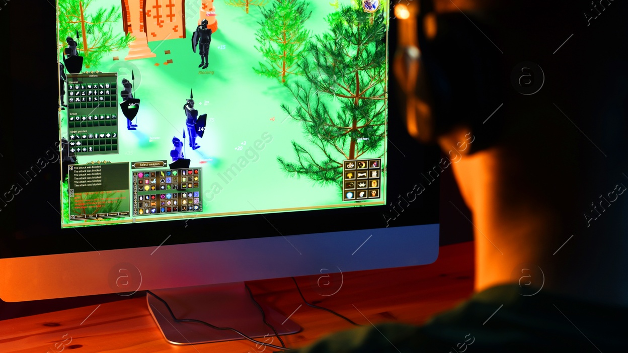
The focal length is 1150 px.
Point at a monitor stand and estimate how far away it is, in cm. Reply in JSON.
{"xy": [215, 314], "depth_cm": 153.6}
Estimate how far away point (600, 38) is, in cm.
92.9
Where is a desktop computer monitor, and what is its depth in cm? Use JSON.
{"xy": [199, 131], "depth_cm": 145.1}
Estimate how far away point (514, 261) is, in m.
0.952
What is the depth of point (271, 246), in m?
1.508
